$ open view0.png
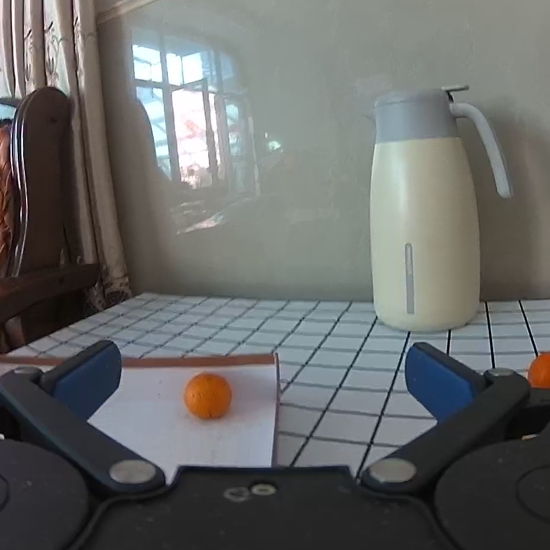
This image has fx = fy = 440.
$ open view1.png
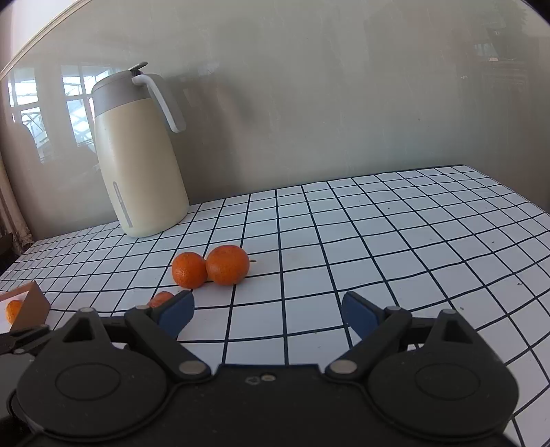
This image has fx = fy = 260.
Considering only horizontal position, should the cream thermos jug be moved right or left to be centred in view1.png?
right
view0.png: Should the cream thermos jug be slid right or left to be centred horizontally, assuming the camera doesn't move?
left
